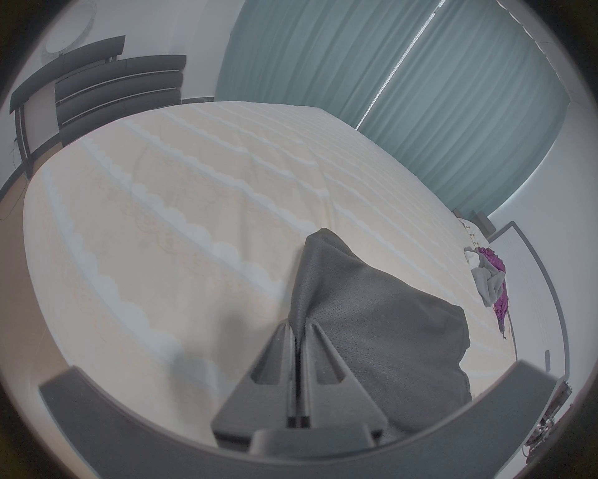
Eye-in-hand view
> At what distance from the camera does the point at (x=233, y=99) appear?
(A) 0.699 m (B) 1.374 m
(B) 1.374 m
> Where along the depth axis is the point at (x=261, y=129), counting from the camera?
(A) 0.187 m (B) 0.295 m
(B) 0.295 m
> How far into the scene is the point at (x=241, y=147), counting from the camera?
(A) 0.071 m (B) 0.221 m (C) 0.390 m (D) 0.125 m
(B) 0.221 m
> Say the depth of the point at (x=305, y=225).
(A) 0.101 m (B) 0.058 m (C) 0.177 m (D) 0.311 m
(C) 0.177 m
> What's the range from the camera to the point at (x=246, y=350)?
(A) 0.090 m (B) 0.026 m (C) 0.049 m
(A) 0.090 m
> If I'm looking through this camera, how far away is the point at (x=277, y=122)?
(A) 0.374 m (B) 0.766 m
(A) 0.374 m
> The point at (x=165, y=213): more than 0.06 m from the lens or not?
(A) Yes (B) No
(A) Yes
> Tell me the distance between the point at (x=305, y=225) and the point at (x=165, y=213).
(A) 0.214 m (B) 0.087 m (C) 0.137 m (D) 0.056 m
(C) 0.137 m
